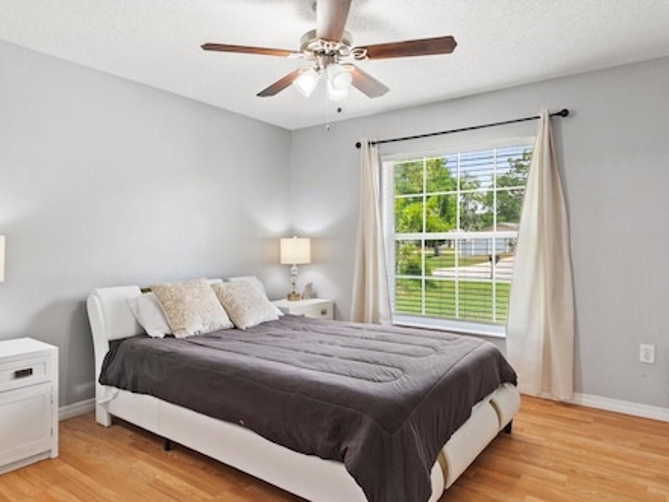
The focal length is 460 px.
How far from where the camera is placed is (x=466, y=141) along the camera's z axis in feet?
13.6

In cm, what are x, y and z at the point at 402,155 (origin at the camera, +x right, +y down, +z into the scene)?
(65, -93, 450)

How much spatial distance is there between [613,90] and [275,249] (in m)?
3.28

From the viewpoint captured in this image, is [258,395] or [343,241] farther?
[343,241]

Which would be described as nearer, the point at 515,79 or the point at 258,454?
the point at 258,454

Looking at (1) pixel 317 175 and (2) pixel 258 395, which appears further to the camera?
(1) pixel 317 175

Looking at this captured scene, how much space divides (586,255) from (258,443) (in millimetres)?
2785

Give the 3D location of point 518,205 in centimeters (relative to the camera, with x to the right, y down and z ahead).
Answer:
(153, -39, 399)

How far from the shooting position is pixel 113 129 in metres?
3.44

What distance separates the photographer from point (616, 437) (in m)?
3.07

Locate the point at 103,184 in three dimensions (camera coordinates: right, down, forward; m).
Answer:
(-1.76, -0.51, 3.38)

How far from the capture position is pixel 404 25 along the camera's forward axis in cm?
273

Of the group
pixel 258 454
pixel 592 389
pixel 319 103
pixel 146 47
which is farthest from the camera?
pixel 319 103

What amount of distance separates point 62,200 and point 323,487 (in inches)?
102

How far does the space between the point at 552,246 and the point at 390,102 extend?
186cm

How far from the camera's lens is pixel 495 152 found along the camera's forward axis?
4.09 metres

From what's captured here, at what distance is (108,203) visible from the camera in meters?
3.42

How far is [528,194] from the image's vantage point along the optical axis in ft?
12.3

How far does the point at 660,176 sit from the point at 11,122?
4398 millimetres

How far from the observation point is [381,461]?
6.07ft

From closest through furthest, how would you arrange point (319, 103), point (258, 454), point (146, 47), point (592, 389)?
point (258, 454) < point (146, 47) < point (592, 389) < point (319, 103)

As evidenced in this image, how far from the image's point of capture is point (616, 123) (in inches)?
137

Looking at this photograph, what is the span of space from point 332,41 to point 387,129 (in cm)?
228
